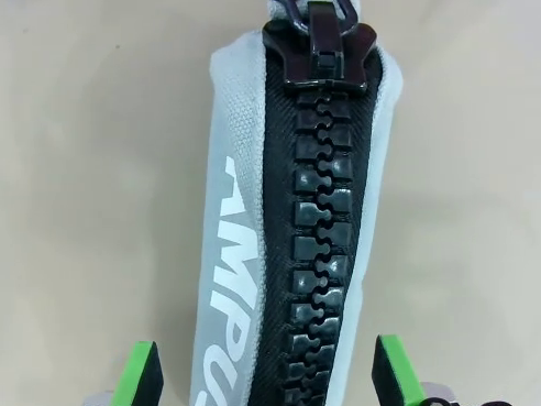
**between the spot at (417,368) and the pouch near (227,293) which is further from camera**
the spot at (417,368)

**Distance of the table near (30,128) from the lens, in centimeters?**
18 centimeters

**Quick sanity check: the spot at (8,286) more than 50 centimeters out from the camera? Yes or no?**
no

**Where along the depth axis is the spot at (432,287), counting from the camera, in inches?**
8 inches

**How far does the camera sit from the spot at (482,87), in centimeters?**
18 centimeters

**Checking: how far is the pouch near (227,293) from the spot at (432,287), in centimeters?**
11 centimeters

